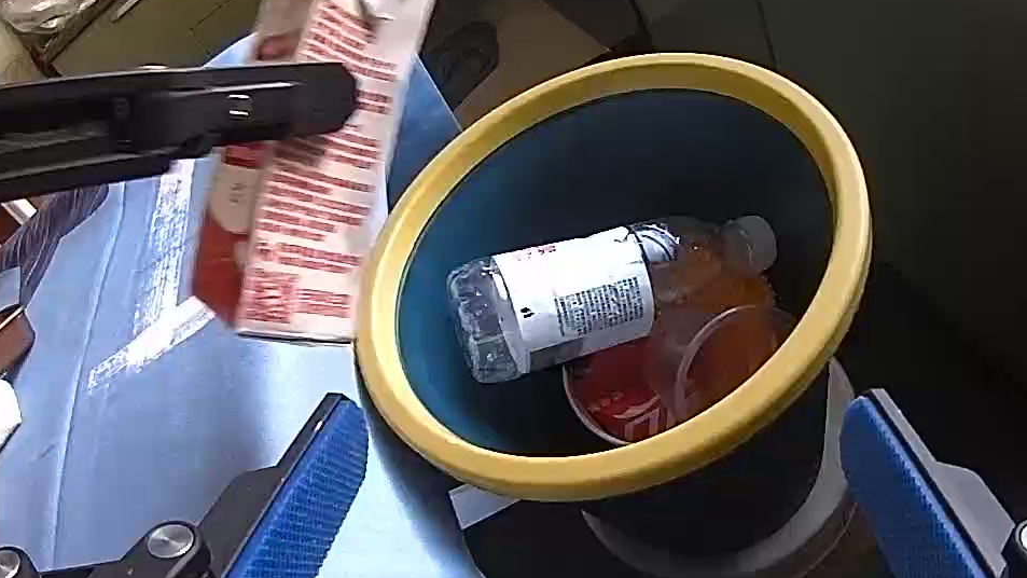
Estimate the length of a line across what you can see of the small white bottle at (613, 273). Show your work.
Actual span ≈ 5.4 cm
Edges: (601, 233), (633, 338)
Span in pixels = √((633 - 601)² + (338 - 233)²) = 110 px
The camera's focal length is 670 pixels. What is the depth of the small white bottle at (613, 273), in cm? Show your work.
Depth = focal length × actual span / span in pixels = 670 × 5.4 / 110 = 32.9 cm
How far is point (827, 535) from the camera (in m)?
0.411
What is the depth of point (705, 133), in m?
0.343
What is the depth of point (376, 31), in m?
0.172
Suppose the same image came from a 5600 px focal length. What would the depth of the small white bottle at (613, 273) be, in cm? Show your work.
Depth = focal length × actual span / span in pixels = 5600 × 5.4 / 110 = 274.9 cm
